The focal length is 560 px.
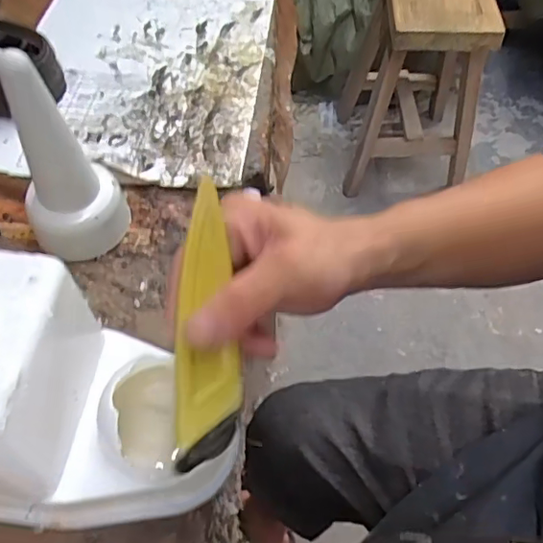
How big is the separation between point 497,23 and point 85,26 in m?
0.747

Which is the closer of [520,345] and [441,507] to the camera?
[441,507]

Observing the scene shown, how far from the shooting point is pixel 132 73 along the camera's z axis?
0.530m

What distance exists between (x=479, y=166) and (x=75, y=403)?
131.6 centimetres

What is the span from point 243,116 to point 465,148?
0.909 m

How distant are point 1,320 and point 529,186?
324 millimetres

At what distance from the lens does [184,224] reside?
43.1 centimetres

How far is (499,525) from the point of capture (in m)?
0.422

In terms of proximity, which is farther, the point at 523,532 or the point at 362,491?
the point at 362,491

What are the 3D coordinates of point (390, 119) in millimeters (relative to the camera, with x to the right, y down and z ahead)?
(320, -407, 1487)

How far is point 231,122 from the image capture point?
0.486 m

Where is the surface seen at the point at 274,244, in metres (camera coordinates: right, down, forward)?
(0.002, -0.013, 0.270)

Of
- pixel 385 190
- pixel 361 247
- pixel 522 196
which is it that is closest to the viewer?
pixel 361 247

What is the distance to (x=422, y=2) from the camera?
40.19 inches

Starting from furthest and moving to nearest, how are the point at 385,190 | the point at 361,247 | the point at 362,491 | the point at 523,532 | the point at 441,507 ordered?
the point at 385,190 → the point at 362,491 → the point at 441,507 → the point at 523,532 → the point at 361,247

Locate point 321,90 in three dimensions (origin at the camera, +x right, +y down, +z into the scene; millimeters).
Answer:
(135, -484, 1487)

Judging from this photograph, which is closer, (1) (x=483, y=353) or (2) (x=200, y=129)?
(2) (x=200, y=129)

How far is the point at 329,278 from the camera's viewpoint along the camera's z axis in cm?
27.3

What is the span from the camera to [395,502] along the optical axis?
1.602ft

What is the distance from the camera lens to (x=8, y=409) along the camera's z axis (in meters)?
0.233

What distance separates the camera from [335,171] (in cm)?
143.5

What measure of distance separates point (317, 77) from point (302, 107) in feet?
0.323

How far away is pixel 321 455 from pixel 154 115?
0.351 m
